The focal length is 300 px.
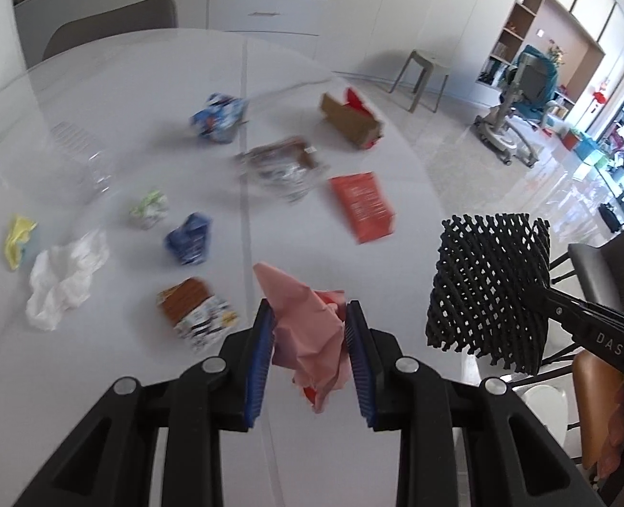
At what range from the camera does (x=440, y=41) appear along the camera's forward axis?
1750mm

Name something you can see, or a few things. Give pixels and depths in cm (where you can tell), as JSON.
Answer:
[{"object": "crushed blue wrapper", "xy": [190, 238], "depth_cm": 23.1}, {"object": "yellow scrap", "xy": [19, 238]}, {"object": "flat red packet", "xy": [364, 207], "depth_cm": 30.5}, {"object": "crumpled white tissue", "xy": [65, 279]}, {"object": "white table", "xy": [132, 87], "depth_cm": 38.4}, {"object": "crumpled pink paper", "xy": [309, 337], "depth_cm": 11.1}]

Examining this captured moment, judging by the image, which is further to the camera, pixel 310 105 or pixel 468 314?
pixel 310 105

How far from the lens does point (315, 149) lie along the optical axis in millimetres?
360

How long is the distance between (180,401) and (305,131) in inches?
14.80

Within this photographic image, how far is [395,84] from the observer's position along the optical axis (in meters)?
1.964

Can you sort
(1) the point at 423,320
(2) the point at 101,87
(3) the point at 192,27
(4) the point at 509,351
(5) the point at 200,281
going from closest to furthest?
(4) the point at 509,351 → (5) the point at 200,281 → (1) the point at 423,320 → (2) the point at 101,87 → (3) the point at 192,27

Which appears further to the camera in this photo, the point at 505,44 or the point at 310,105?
the point at 505,44

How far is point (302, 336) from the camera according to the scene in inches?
4.40

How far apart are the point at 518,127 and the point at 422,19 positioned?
1707mm

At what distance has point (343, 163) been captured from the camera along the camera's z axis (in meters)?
0.355

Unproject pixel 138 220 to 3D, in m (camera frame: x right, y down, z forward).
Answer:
(-0.175, -0.032, 0.260)

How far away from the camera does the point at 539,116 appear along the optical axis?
5.000 ft

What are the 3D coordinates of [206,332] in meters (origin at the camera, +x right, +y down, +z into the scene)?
(-0.078, 0.059, 0.204)

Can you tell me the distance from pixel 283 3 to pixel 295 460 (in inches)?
85.90

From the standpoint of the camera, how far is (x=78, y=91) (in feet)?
1.206

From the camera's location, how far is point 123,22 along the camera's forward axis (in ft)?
1.689

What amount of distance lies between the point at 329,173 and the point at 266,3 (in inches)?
74.14
